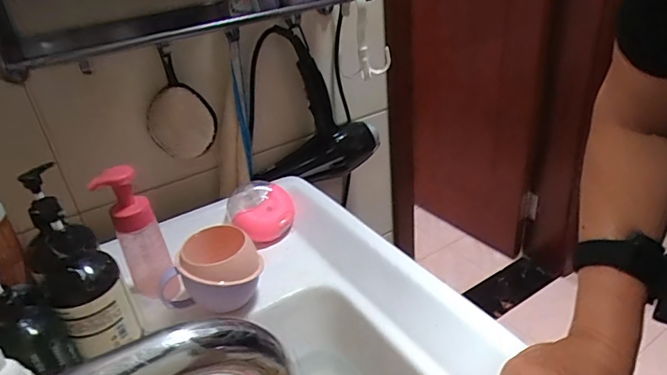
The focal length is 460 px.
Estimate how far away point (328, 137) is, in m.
0.756
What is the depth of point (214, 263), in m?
0.516
